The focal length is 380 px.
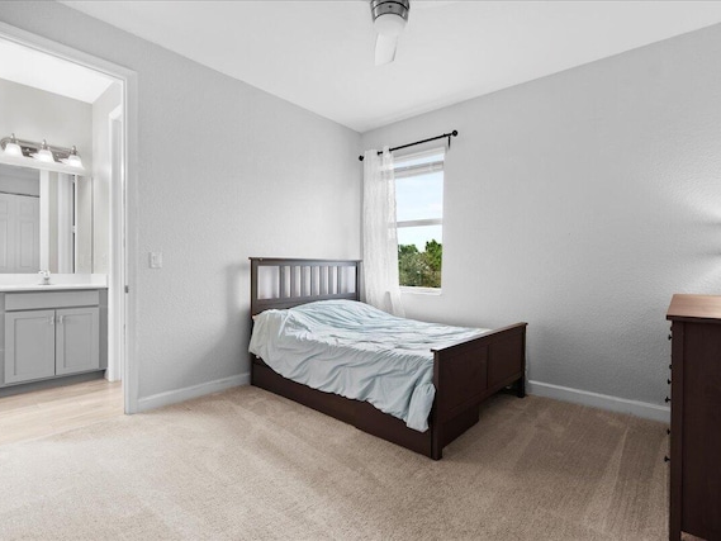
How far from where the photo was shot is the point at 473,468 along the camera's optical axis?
1.99m

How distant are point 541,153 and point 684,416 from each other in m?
2.34

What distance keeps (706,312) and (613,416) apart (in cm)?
162

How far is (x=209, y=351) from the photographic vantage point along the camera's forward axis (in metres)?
3.14

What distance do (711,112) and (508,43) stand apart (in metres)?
1.37

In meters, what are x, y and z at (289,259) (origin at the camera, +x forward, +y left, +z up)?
(3.59, 0.66, 0.11)

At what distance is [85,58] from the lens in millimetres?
2479

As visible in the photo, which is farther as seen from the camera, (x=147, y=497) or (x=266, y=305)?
(x=266, y=305)

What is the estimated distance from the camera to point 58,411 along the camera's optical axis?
9.21 feet

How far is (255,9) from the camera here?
7.83 feet

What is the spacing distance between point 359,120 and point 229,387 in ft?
9.75

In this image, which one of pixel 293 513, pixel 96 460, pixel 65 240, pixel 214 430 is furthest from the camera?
pixel 65 240

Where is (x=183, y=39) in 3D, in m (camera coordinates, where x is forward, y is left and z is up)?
(2.74, 1.26, 1.64)

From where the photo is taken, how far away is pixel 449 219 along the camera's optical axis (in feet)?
12.1

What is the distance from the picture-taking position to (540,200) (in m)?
3.13

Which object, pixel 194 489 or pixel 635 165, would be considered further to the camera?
pixel 635 165

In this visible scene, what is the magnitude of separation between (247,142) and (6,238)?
2.34 meters

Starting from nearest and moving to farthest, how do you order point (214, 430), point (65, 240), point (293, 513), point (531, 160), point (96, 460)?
point (293, 513), point (96, 460), point (214, 430), point (531, 160), point (65, 240)

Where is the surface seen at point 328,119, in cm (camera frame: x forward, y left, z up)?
(410, 34, 161)

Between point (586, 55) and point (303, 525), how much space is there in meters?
3.46

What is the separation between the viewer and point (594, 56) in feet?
9.21

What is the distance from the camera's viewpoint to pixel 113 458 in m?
2.09

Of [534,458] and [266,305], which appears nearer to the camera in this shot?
[534,458]
